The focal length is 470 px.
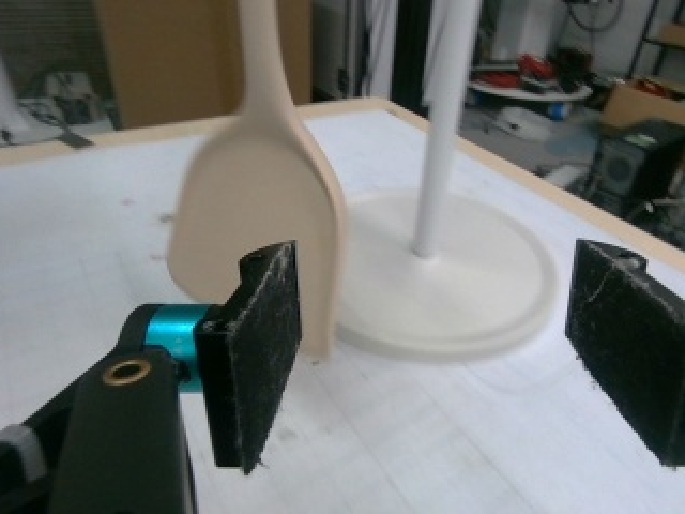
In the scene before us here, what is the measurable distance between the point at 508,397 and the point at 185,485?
249 mm

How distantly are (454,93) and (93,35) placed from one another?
8.800ft

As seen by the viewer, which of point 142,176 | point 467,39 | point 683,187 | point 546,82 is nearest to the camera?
point 467,39

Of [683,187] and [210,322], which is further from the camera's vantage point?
[683,187]

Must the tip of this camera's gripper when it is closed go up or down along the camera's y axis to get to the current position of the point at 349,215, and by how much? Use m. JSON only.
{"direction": "up", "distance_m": 0.043}

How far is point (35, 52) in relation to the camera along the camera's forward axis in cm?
236.0

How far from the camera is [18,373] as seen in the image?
276 mm

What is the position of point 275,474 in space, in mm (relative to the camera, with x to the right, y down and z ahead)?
(-32, 104, 225)

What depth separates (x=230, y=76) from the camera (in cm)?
169.9

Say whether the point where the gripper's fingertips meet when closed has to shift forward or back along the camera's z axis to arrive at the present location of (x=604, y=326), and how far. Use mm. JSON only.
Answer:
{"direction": "back", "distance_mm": 26}

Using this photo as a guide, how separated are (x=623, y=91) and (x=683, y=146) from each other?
926mm

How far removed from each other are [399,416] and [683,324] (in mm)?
204

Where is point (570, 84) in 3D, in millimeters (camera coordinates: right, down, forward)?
(1452, -1100, 2825)

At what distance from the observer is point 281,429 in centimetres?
24.5

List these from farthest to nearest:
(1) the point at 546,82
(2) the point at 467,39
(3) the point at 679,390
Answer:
1. (1) the point at 546,82
2. (2) the point at 467,39
3. (3) the point at 679,390

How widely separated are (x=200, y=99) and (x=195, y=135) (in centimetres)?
125.3

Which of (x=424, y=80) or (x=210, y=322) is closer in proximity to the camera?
(x=210, y=322)

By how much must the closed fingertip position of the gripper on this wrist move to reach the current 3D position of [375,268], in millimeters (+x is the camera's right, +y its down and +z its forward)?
(5, 2, 231)

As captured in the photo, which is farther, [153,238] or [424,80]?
[424,80]

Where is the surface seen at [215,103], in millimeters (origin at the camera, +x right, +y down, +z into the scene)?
(-457, -556, 1733)

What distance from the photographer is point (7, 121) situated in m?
2.42

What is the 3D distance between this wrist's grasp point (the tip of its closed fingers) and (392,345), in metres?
0.18

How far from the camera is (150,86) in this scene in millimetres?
1625

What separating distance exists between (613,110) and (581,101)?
551 millimetres

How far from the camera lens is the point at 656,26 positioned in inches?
102.35

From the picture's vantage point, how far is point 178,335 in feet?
0.25

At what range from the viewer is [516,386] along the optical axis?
0.27 m
